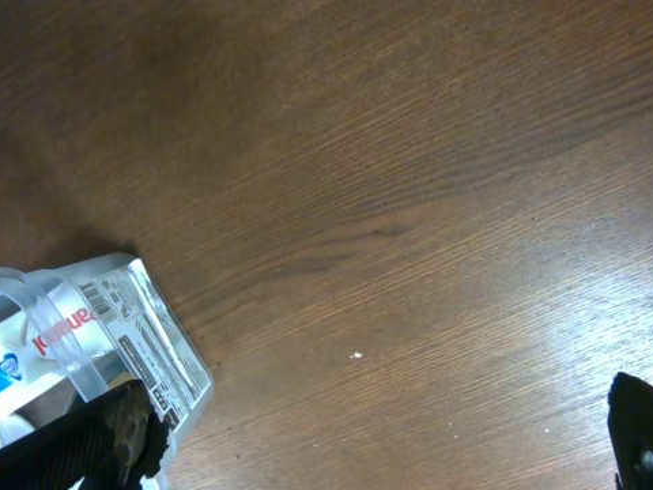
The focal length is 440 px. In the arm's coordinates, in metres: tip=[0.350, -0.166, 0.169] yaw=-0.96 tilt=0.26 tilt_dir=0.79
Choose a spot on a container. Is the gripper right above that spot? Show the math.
Container: at (48, 334)
Spot straight below the gripper: (378, 249)
Gap right in the picture ≈ -0.140 m
Gap up in the picture ≈ -0.022 m
Picture right, in the arm's axes = (cos(yaw), sin(yaw)) = (cos(-0.96), sin(-0.96)) = (0.574, -0.819)
Picture up, in the arm's axes = (-sin(yaw), cos(yaw)) = (0.819, 0.574)
Move = gap right × picture right + gap up × picture up = -0.140 × (0.574, -0.819) + (-0.022) × (0.819, 0.574) = (-0.098, 0.102) m
New position = tip + move = (0.350, -0.166) + (-0.098, 0.102) = (0.252, -0.064) m
Distance to move = √((-0.098)² + 0.102²) = 0.141 m
Lined up (within 0.02 m)? 0.141 ≥ 0.02, so no
